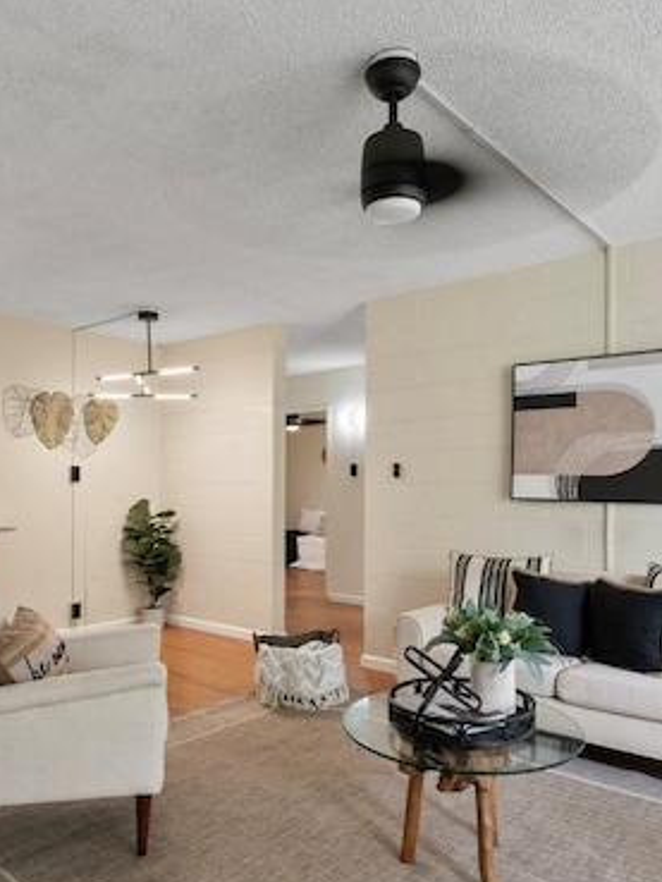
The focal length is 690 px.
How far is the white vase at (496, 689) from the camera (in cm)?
230.9
